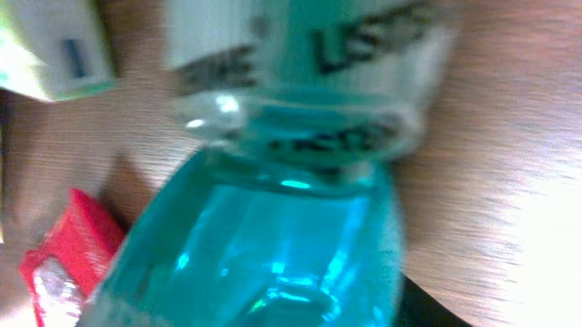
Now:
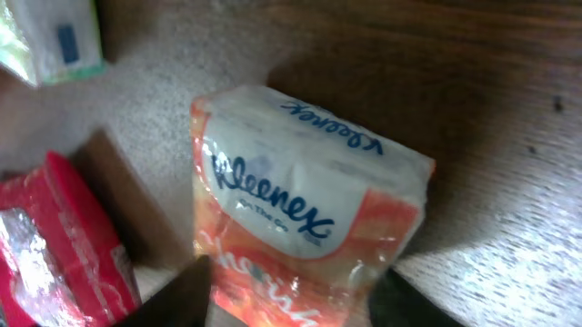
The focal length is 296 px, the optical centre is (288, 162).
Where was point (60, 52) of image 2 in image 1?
[69, 66]
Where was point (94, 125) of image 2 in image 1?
[114, 154]
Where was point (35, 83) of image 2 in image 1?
[51, 100]
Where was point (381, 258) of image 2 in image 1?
moved
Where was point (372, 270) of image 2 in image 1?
moved
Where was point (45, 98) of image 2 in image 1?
[68, 143]
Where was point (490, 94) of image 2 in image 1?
moved
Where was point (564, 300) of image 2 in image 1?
out of view
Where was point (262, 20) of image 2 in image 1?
out of view
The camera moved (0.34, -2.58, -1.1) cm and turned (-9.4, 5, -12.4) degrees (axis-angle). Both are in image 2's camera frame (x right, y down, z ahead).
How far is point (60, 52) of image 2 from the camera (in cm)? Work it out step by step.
In image 1: (69, 66)
Lens distortion: small
Without the rotation = (69, 66) rotated by (9.4, -5, 12.4) degrees = (40, -58)
Shift in y = -58 - 52 = -110 px
Pixels from centre = -58 - 162 = -220 px
Depth = (focal length × move down - pixels from centre × move ahead) / shift = (296 × (-2.58) - (-220) × (-1.1)) / (-110) = (-763.68 - 242) / (-110) = -1005.68 / (-110) = 9.1 cm
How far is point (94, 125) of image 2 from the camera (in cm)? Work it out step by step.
In image 1: (114, 154)
Lens distortion: small
Without the rotation = (114, 154) rotated by (9.4, -5, 12.4) degrees = (83, 59)
Shift in y = 59 - 125 = -66 px
Pixels from centre = 59 - 162 = -103 px
Depth = (focal length × move down - pixels from centre × move ahead) / shift = (296 × (-2.58) - (-103) × (-1.1)) / (-66) = (-763.68 - 113.3) / (-66) = -876.98 / (-66) = 13.3 cm
